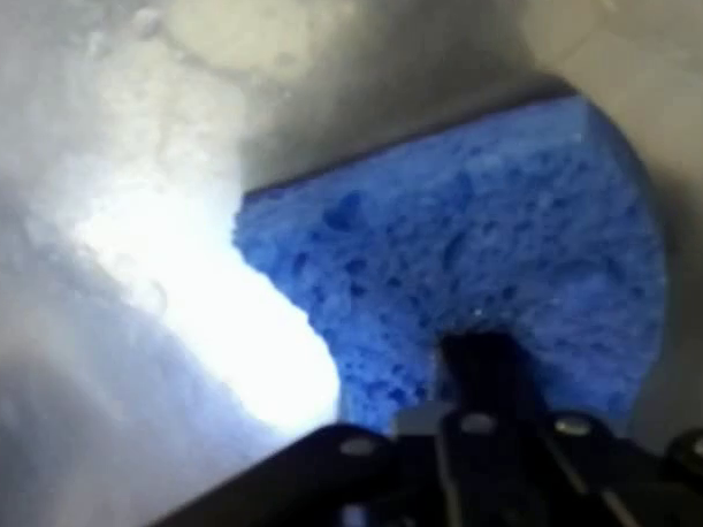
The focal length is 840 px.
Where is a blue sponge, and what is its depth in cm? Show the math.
Location: (480, 231)
Endpoints: (329, 346), (660, 238)
Size in the image = √((660 - 329)² + (346 - 238)²) = 348 px
Actual size ≈ 6.3 cm
Depth = focal length · actual size / size in the image = 840 · 6.3 / 348 = 15.2 cm
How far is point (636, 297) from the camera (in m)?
0.157
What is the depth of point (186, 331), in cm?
17.9
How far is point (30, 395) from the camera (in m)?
0.187
